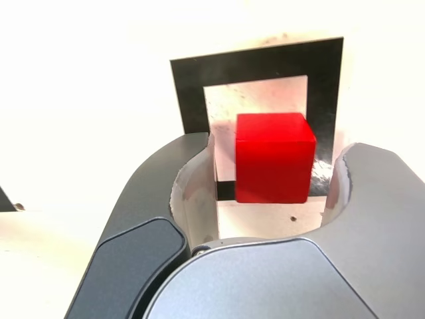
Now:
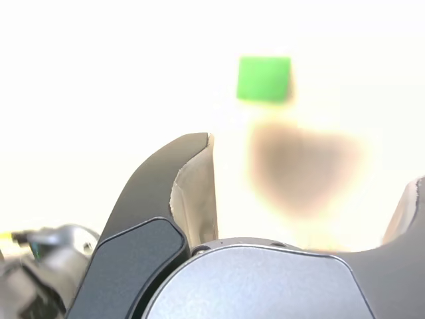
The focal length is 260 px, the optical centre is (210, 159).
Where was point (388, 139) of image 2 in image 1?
out of view
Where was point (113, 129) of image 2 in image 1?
out of view
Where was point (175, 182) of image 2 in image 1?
moved
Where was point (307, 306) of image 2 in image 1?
on the gripper
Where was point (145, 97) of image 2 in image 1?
out of view
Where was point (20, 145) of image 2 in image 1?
out of view
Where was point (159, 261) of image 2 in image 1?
on the gripper
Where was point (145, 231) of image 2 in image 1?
on the gripper
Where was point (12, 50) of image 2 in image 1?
out of view
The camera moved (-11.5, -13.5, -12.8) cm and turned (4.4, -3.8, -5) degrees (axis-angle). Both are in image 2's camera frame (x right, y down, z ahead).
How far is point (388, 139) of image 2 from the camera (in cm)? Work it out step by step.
Match in image 1: out of view, so can't triangulate
Estimated depth ≈ 21.4 cm
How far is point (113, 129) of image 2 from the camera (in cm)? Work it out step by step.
Match in image 1: out of view, so can't triangulate
Estimated depth ≈ 28.2 cm
